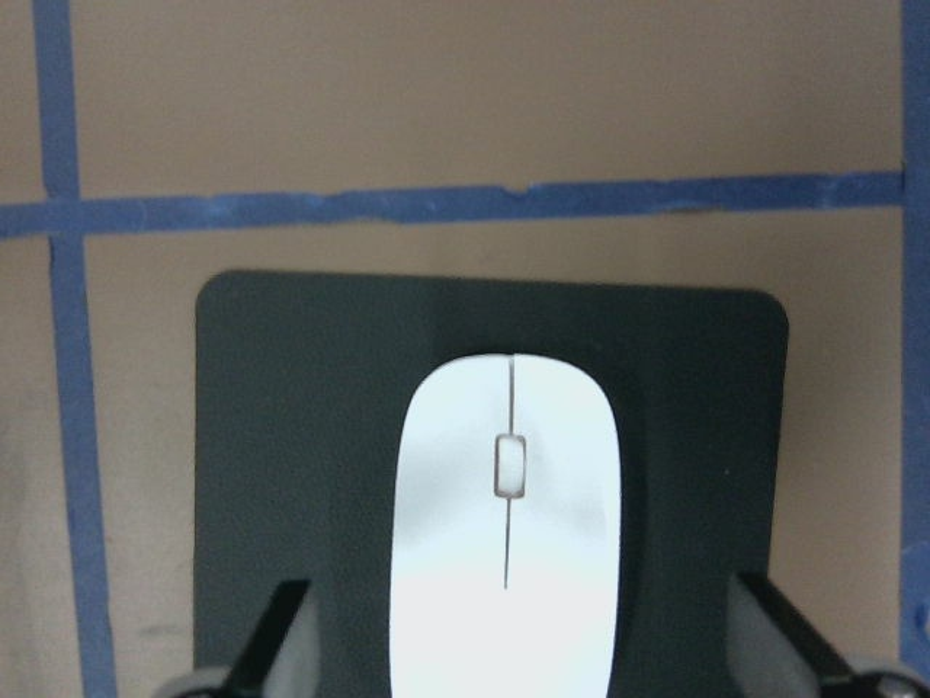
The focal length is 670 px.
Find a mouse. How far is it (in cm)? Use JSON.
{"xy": [504, 544], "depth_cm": 16.8}
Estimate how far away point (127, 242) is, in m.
0.186
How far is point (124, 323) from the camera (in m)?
0.188
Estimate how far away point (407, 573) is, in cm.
16.9
